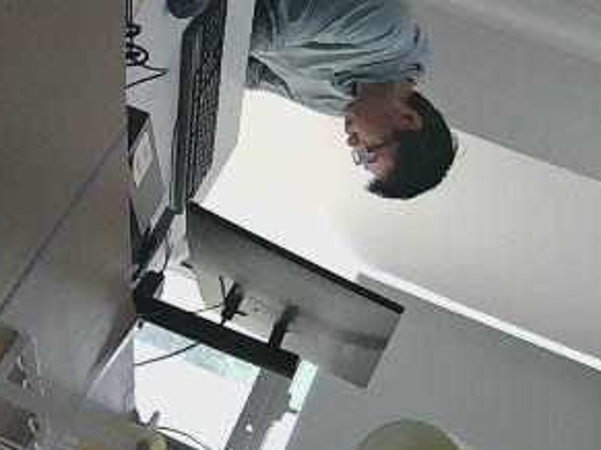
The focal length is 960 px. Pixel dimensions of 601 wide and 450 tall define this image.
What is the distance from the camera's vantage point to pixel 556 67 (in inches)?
105.86

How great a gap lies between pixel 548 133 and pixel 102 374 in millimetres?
1637

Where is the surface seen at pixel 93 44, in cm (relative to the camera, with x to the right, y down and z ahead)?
(-18.6, -16.4, 85.6)

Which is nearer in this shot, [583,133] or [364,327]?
[364,327]

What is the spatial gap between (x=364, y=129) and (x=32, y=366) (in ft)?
4.114

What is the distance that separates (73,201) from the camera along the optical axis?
3.150 feet

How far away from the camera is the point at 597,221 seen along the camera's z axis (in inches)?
104.87

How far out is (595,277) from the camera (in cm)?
284.9

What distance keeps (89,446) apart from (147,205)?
42.9 centimetres

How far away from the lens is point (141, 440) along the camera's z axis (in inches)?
35.23

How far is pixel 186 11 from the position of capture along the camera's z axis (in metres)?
1.335

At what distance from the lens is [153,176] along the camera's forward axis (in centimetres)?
133.8

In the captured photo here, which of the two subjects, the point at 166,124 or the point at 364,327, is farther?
the point at 166,124

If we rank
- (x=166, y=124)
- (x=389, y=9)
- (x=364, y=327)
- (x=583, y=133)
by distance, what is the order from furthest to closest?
1. (x=583, y=133)
2. (x=389, y=9)
3. (x=166, y=124)
4. (x=364, y=327)

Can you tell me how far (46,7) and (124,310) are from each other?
63.2cm

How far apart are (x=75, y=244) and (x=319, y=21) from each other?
3.558 ft

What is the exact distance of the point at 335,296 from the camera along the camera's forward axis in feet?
4.252

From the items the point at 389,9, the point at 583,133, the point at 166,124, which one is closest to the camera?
the point at 166,124

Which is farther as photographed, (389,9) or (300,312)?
(389,9)

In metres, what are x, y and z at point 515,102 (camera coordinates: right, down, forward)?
(0.556, -0.321, 2.632)

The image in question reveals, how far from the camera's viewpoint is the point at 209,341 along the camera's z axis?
4.876 feet

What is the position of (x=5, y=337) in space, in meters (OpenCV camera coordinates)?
(-0.290, 0.111, 0.916)
